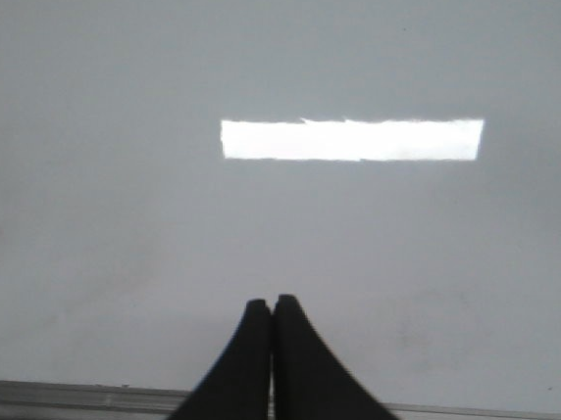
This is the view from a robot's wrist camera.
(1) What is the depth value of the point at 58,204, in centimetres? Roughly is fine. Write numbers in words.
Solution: Twenty-eight centimetres.
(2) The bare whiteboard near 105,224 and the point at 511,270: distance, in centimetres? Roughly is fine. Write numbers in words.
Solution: Twenty-two centimetres.
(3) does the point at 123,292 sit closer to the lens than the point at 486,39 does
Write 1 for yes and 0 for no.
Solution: 1
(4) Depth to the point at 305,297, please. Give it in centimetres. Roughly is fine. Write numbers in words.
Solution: Twenty-six centimetres.
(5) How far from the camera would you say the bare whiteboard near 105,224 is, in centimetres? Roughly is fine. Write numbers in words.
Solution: Twenty-seven centimetres.
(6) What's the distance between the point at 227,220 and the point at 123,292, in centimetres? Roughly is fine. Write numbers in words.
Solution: Seven centimetres.
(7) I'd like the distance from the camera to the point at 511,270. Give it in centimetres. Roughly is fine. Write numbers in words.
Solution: Twenty-six centimetres.
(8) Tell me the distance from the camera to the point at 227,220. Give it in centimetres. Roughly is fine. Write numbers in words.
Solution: Twenty-seven centimetres.
